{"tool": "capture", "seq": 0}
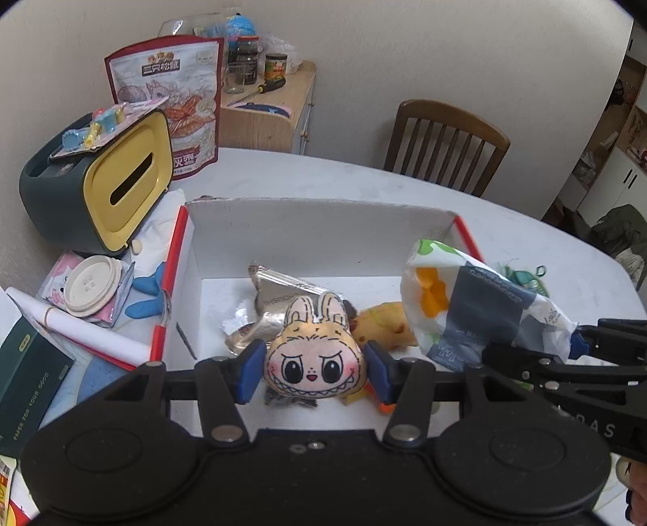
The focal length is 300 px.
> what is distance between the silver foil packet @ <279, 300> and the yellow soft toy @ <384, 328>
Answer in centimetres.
9.9
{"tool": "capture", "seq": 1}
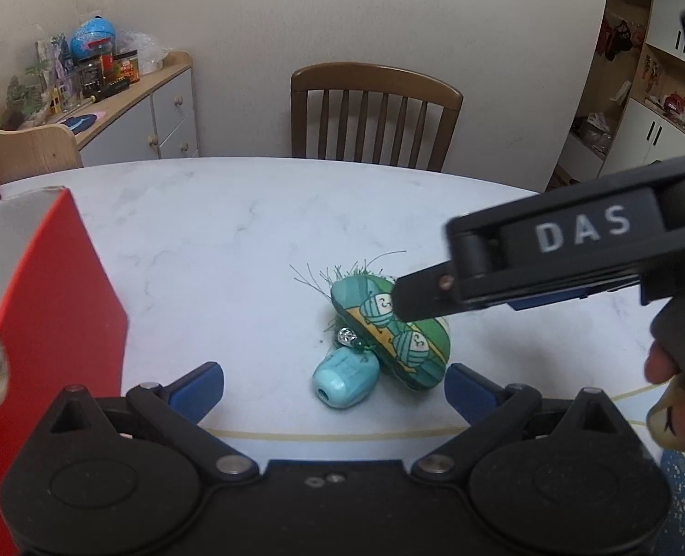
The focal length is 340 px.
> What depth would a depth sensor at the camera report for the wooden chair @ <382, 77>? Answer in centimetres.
76.1
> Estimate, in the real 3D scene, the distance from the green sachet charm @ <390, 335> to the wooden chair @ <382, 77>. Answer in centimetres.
79.8
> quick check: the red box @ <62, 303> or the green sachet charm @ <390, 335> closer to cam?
red box
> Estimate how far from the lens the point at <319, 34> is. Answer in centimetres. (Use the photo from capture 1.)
74.9
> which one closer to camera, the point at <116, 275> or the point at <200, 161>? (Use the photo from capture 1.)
point at <116, 275>
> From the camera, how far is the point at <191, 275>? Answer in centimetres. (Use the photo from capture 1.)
23.7
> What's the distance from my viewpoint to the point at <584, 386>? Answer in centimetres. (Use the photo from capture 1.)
20.0
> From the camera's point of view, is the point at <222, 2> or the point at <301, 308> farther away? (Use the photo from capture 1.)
point at <222, 2>
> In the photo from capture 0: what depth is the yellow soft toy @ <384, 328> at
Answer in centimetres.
26.9
